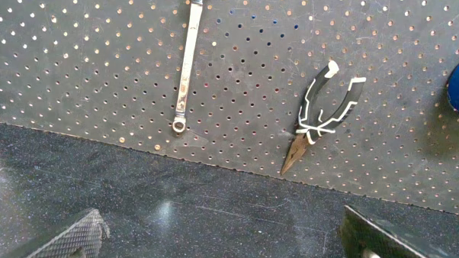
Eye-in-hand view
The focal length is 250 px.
Q: How far up or down in the gripper frame must the TCP shift to be aligned with the pegboard at <81, 51> (centimeters)?
A: Up 2.5 cm.
Q: Tool tip moves 40 cm along its heading. Still short of the blue tape roll at <456, 80> afterwards? Write 1 for yes and 0 for no.
A: 0
Q: Do we move right or left to line up with the blue tape roll at <456, 80>?
A: Right.
Q: Right or left: which way to slide the gripper toward the wrench at <176, 123>?
A: Left.
Q: does the pliers at <313, 127> fall within 50 cm of gripper tips
Write 1 for yes and 0 for no.
A: 1
Q: please estimate depth for the wrench at <176, 123>
Measure in centimeters.
A: Around 34.7 cm.
Q: Which way is the pegboard at <81, 51> from the fingertips, left or right, and how far (centimeters)?
A: Left 18.6 cm.
